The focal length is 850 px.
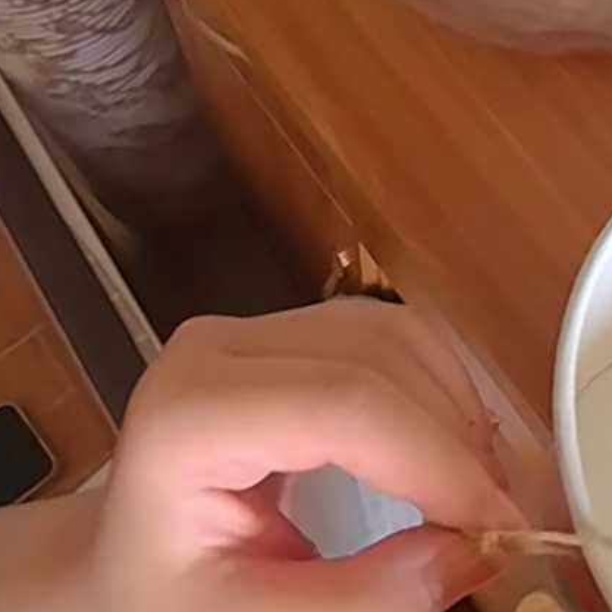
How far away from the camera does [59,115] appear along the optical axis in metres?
0.849

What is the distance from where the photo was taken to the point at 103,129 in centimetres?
88.2

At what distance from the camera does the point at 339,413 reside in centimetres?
16.5

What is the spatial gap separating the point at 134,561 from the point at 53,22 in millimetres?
634

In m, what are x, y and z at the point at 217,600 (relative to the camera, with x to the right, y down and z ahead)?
(-0.017, 0.061, 0.182)

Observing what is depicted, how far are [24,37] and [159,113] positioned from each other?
0.170 m

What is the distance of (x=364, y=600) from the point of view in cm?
16.7

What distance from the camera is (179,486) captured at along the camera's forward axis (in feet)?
0.599

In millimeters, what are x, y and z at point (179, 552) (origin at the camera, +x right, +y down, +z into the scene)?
(-26, 52, 187)

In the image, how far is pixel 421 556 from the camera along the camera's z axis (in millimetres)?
166

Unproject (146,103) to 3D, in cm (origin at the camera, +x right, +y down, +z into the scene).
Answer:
(-15.6, -20.3, 86.5)

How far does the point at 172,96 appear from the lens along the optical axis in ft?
2.856

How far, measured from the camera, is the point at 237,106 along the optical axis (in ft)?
2.787

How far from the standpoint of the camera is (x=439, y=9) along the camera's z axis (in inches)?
15.12
